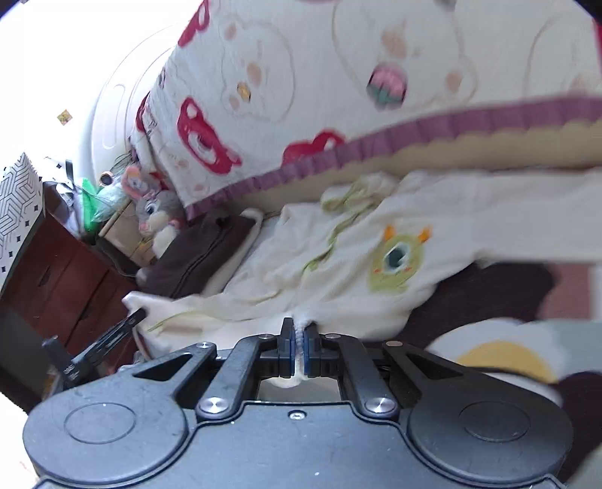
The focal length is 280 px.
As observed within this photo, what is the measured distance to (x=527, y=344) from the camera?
19.2 centimetres

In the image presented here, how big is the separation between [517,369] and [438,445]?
0.239 m

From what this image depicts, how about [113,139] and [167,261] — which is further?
[113,139]

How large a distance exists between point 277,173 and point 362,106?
0.952ft

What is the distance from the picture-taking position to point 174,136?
72.8 centimetres

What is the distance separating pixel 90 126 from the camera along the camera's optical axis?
3.463ft

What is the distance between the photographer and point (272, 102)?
1.506ft

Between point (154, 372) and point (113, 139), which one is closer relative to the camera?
point (154, 372)

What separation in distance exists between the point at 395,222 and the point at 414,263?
0.081 metres

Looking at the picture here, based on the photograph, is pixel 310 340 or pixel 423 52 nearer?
pixel 310 340

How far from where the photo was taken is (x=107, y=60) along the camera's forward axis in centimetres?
100.6

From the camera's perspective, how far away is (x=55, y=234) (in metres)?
0.634

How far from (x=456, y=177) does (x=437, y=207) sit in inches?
2.50

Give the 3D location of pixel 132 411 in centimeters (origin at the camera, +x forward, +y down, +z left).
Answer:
(4.9, 3.3, 3.7)

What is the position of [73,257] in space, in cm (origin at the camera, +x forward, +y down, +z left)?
(68.7, -2.2, 70.1)

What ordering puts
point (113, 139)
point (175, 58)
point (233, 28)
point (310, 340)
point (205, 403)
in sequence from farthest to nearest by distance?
point (113, 139), point (175, 58), point (233, 28), point (310, 340), point (205, 403)

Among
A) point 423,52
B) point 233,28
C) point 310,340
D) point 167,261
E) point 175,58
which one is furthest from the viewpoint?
point 167,261

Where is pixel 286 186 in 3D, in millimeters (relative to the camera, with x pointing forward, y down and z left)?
(646, -185, 20)

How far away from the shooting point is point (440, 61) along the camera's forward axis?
248mm

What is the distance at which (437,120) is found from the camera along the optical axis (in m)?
0.322

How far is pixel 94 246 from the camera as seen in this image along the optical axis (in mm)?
927

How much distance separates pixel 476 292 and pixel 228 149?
2.020 ft

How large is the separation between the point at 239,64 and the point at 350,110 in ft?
0.760
